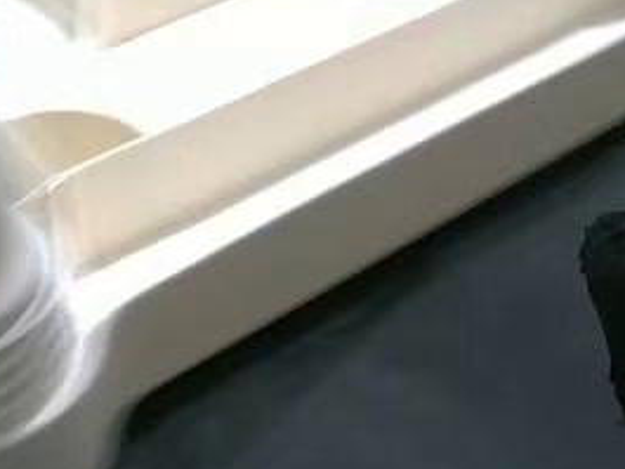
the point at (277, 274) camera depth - 22.0 centimeters
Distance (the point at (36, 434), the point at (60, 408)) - 0.7 centimeters
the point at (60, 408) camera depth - 18.2 centimeters
